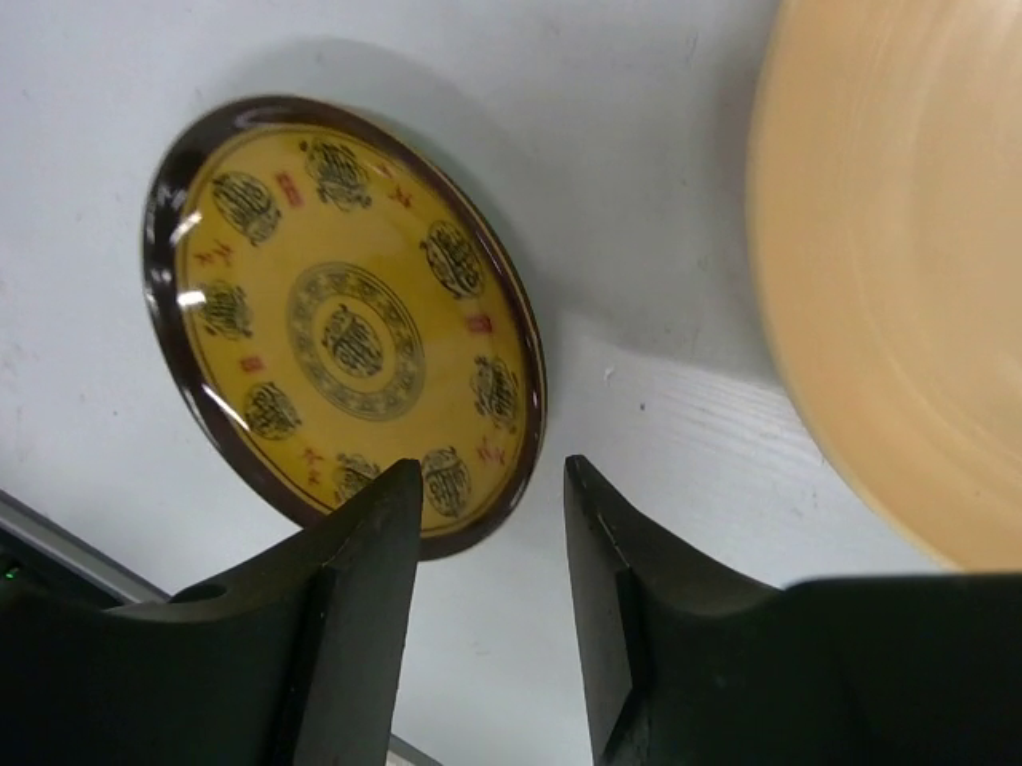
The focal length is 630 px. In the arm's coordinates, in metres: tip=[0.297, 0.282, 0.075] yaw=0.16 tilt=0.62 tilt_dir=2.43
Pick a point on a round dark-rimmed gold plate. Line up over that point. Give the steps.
Round dark-rimmed gold plate: pixel (344, 329)
Spot straight below the gripper: (539, 419)
Gap right in the picture ≈ -0.073 m
Gap up in the picture ≈ 0.014 m
Picture right, in the arm's axes = (cos(yaw), sin(yaw)) = (cos(0.16), sin(0.16)) = (0.987, 0.159)
Picture up, in the arm's axes = (-sin(yaw), cos(yaw)) = (-0.159, 0.987)
Move = gap right × picture right + gap up × picture up = -0.073 × (0.987, 0.159) + 0.014 × (-0.159, 0.987) = (-0.074, 0.002) m
New position = tip + move = (0.297, 0.282) + (-0.074, 0.002) = (0.223, 0.284) m
Distance to move = √((-0.074)² + 0.002²) = 0.074 m
Lined up to begin with (within 0.02 m)? 0.074 ≥ 0.02, so no
